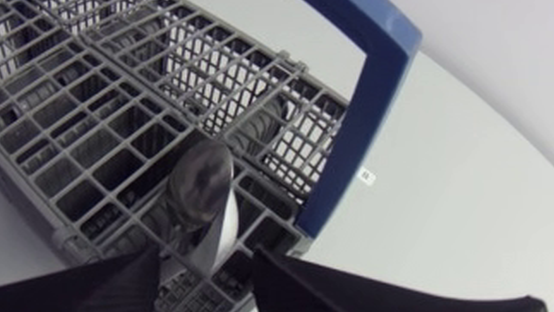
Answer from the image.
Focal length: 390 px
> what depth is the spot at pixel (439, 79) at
19.1 inches
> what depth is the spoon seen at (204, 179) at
4.6 inches
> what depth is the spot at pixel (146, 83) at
6.4 inches
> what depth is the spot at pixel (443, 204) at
13.9 inches
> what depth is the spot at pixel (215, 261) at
4.5 inches
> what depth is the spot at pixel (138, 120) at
6.1 inches
